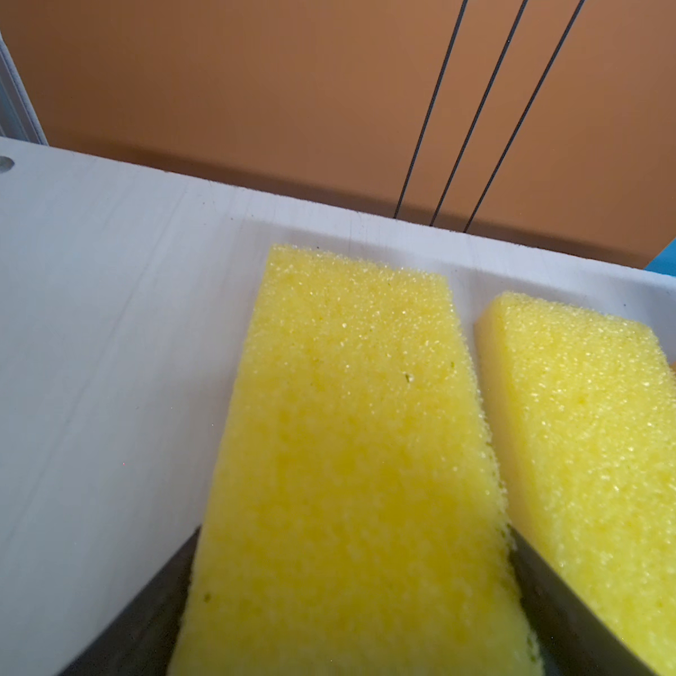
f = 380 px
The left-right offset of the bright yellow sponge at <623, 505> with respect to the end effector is 8 cm to the right.
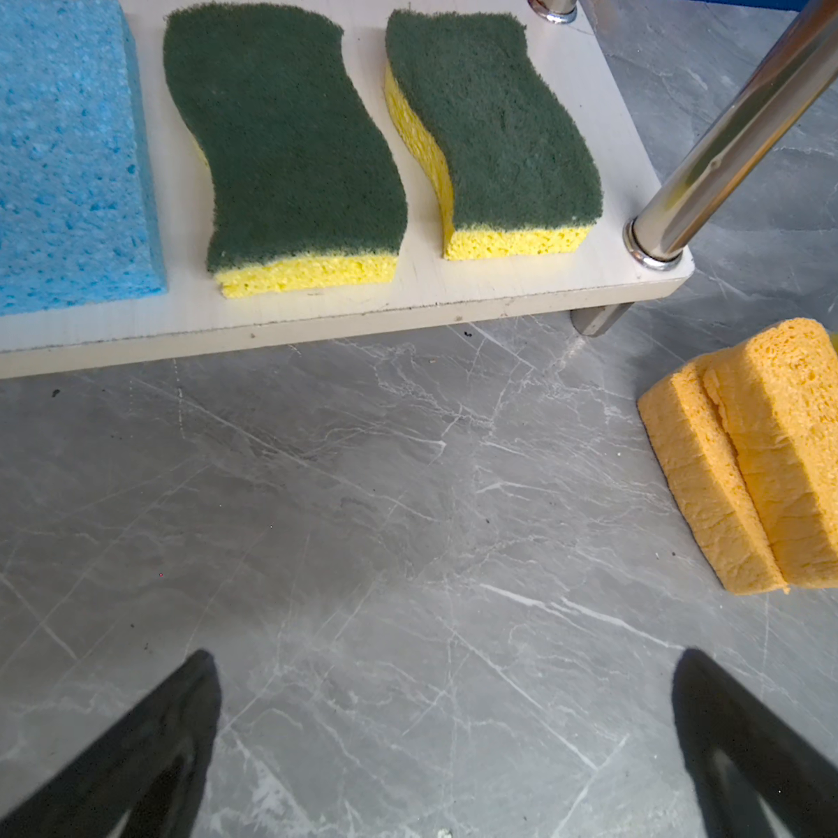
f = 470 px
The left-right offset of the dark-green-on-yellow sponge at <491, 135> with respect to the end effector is 2 cm to the right.
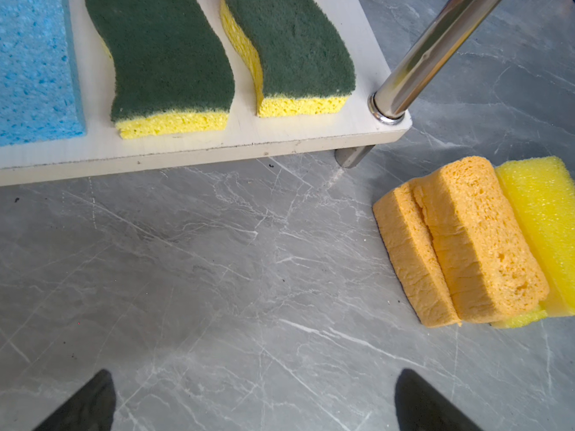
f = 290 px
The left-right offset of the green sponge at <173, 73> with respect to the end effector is 4 cm to the left.
